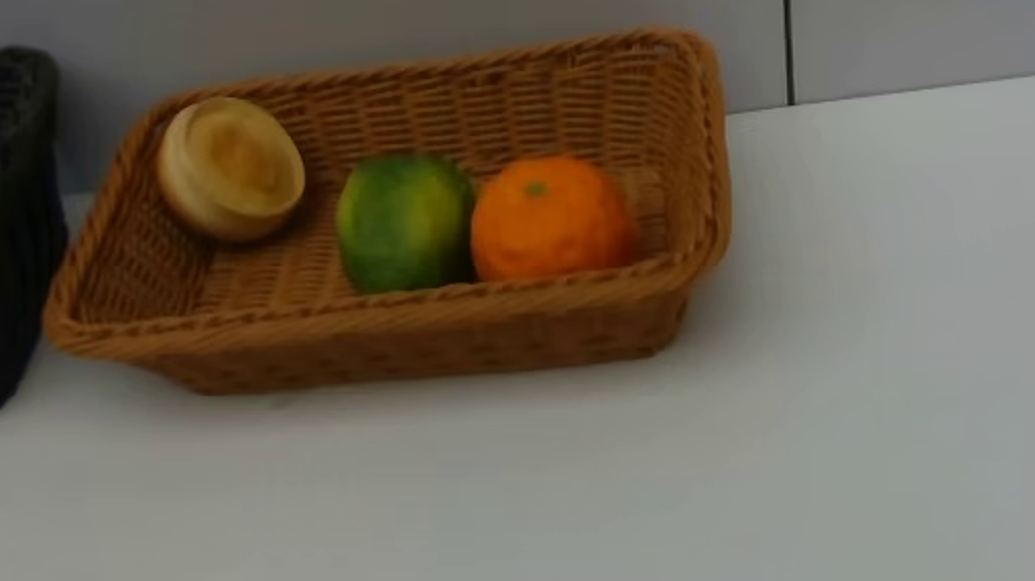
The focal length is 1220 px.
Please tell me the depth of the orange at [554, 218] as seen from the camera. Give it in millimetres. I'd estimate 524 millimetres.
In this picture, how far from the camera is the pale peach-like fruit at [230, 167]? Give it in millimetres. Roughly 605 millimetres.
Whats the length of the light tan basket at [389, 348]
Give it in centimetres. Probably 30.2 centimetres.
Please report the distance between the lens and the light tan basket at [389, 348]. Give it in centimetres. Maybe 53.5 centimetres.
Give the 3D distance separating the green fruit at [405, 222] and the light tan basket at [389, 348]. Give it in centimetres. ~5.6 centimetres
